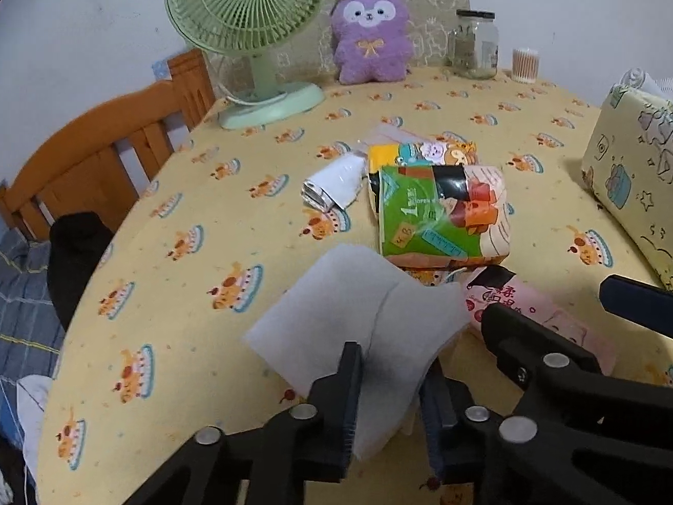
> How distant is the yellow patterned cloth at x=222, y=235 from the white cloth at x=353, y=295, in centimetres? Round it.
14 centimetres
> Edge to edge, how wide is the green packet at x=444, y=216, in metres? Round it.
0.07 metres
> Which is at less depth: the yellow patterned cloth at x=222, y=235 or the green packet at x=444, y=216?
the green packet
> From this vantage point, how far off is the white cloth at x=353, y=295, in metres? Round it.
0.14 metres
